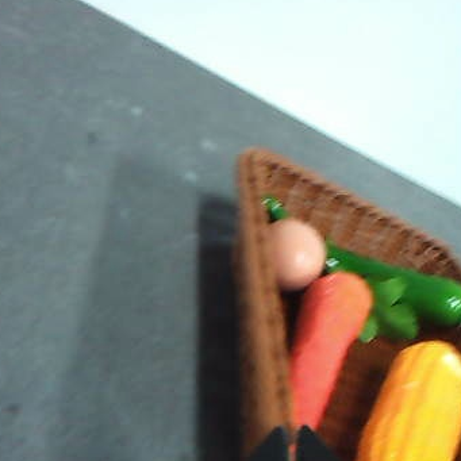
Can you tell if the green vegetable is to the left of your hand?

No.

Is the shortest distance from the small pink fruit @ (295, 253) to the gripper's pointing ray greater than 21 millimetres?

Yes.

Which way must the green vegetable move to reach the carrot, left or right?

Left.

